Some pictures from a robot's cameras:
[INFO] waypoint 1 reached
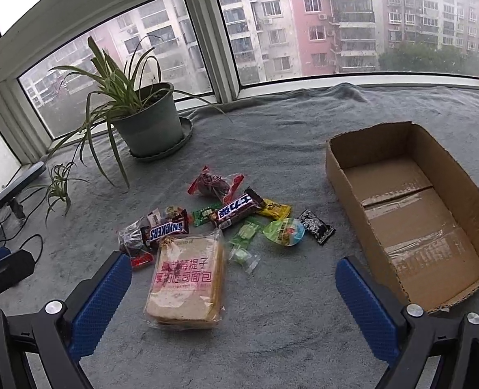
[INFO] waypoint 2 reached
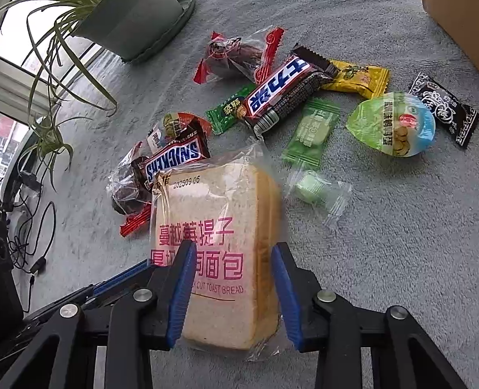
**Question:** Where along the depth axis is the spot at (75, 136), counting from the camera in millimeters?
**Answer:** roughly 383 mm

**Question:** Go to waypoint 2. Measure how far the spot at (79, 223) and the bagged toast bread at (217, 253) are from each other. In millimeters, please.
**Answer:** roughly 262 mm

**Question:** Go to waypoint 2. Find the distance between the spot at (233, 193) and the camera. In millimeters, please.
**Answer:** roughly 124 mm

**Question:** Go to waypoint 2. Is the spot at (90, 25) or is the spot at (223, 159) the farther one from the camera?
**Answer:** the spot at (90, 25)

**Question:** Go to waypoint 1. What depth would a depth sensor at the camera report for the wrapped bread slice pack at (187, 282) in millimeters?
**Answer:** roughly 257 mm

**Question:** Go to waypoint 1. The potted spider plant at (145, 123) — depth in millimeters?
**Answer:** roughly 425 mm

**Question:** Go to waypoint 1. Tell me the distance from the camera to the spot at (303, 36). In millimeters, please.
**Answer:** roughly 485 mm

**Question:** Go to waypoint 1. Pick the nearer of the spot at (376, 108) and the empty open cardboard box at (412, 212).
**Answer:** the empty open cardboard box at (412, 212)

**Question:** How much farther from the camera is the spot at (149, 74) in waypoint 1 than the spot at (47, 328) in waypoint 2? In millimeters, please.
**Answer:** 509 mm

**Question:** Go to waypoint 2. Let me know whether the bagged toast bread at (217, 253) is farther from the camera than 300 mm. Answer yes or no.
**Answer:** no

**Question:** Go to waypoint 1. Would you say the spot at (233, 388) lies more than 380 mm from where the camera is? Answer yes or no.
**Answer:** no

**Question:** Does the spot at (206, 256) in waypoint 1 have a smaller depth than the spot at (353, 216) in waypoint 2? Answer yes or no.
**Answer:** no

